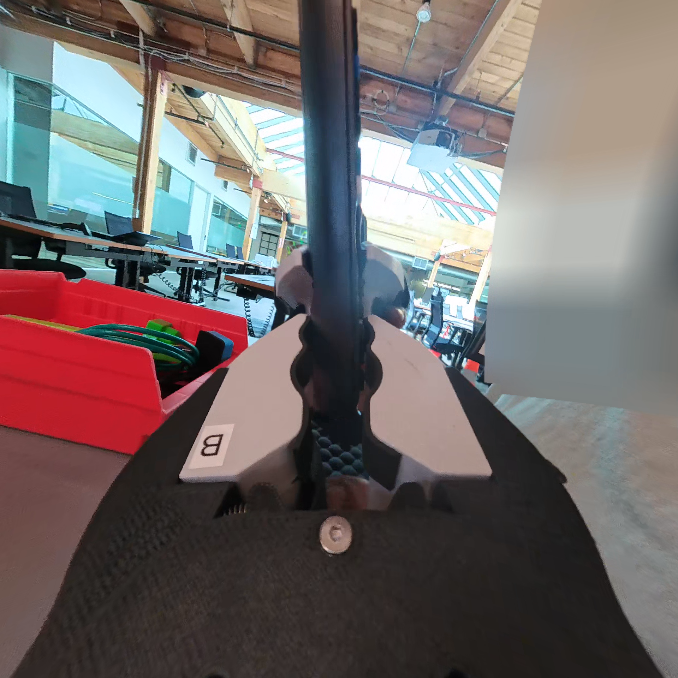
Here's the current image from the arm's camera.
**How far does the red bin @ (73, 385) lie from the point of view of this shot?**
22.6 centimeters.

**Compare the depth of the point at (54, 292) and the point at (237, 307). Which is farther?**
The point at (237, 307).

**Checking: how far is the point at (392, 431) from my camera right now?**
7.2 centimeters.

